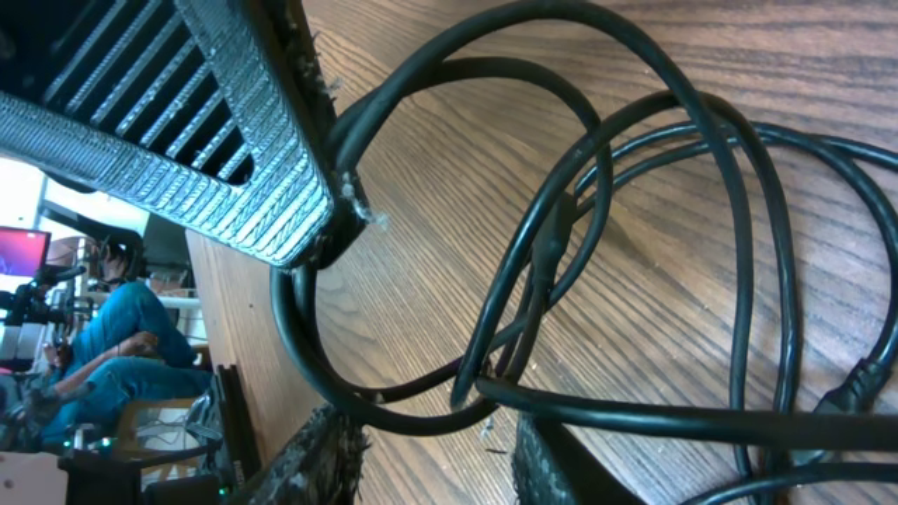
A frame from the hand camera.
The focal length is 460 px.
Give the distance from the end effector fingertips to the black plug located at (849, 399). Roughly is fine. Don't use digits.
thirteen centimetres
